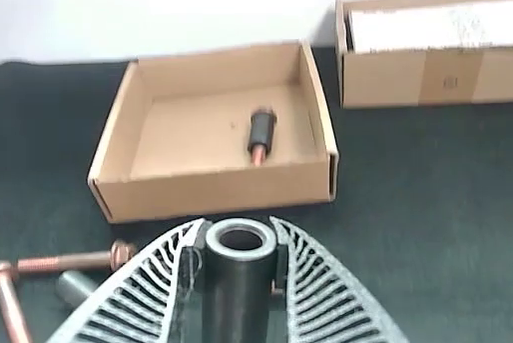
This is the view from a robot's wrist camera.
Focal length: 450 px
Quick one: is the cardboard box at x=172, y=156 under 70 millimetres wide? no
